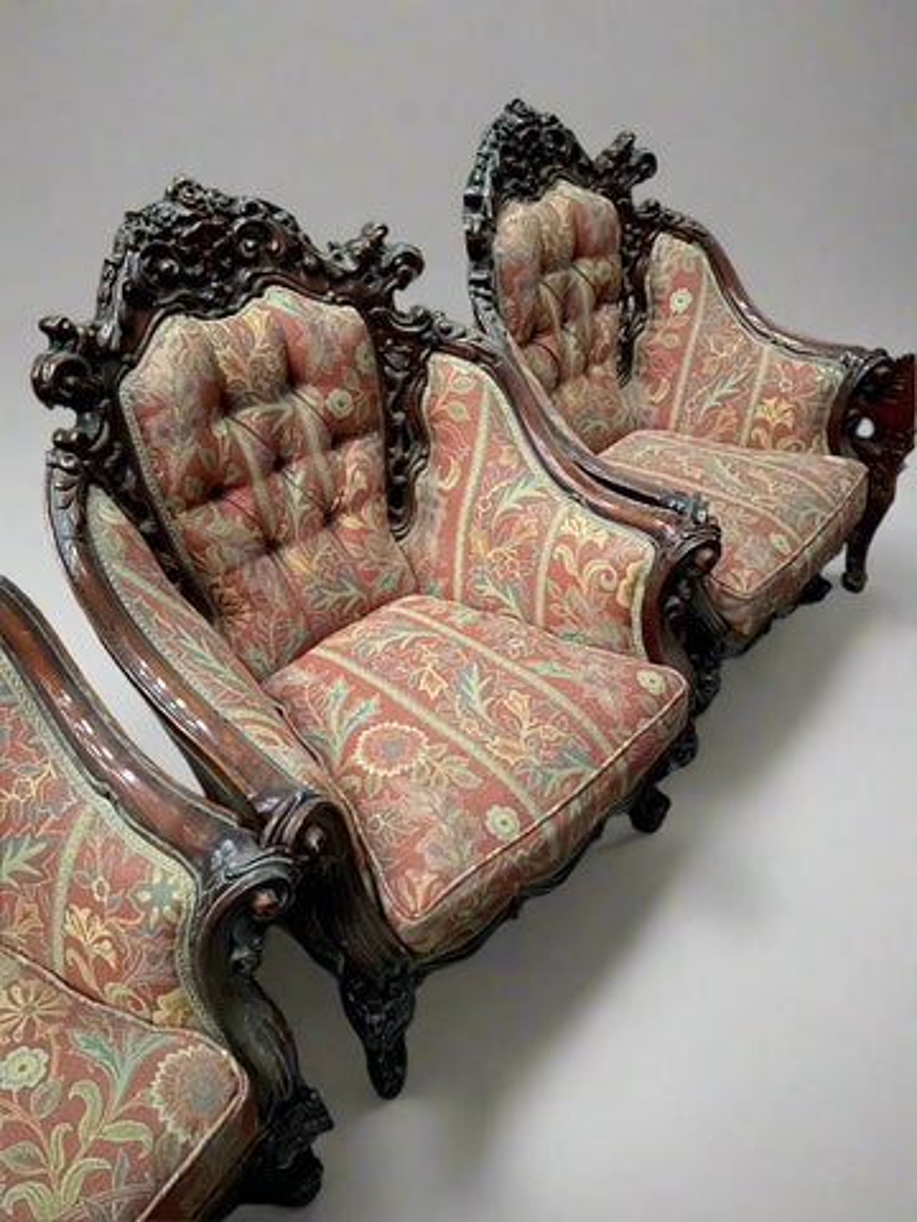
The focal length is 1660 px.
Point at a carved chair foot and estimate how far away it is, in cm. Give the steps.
Pixel: (380, 1022)
Edges: (375, 976), (390, 1098)
Apparent size = sqrt((390 - 375)**2 + (1098 - 976)**2) = 123 px
True size ~ 16.7 cm
Distance = focal length * true size / apparent size = 1660 * 16.7 / 123 = 225.4 cm
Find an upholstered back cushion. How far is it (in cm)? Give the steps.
Pixel: (271, 467)
Edges: (235, 314), (312, 640)
Apparent size = sqrt((312 - 235)**2 + (640 - 314)**2) = 335 px
True size ~ 51.2 cm
Distance = focal length * true size / apparent size = 1660 * 51.2 / 335 = 253.7 cm
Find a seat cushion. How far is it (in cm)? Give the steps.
Pixel: (475, 749)
Edges: (322, 759), (683, 724)
Apparent size = sqrt((683 - 322)**2 + (759 - 724)**2) = 363 px
True size ~ 51.4 cm
Distance = focal length * true size / apparent size = 1660 * 51.4 / 363 = 235.1 cm
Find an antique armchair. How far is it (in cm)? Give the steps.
Pixel: (362, 586)
Edges: (141, 212), (538, 884)
Apparent size = sqrt((538 - 141)**2 + (884 - 212)**2) = 781 px
True size ~ 115.8 cm
Distance = focal length * true size / apparent size = 1660 * 115.8 / 781 = 246.1 cm
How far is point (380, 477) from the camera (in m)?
2.711
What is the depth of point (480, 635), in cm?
256.8
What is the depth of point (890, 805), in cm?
281.0
